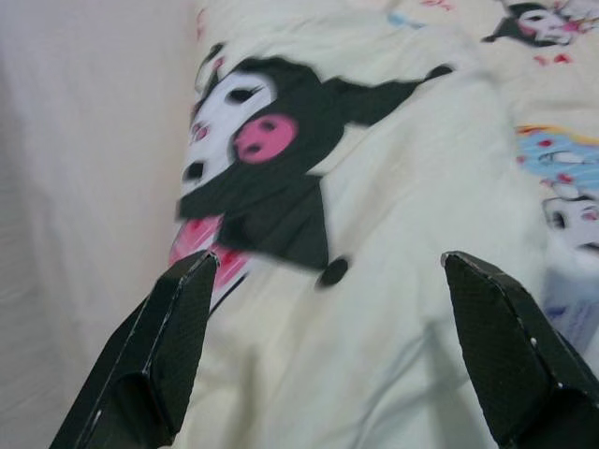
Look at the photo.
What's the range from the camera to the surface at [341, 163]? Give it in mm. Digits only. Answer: 243
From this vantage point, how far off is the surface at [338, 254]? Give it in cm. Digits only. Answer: 20.4
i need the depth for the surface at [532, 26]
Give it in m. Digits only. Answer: 0.630
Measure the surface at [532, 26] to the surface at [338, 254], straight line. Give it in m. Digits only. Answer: 0.656
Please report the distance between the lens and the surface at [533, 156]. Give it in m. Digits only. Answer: 0.428
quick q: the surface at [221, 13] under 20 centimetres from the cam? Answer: No.
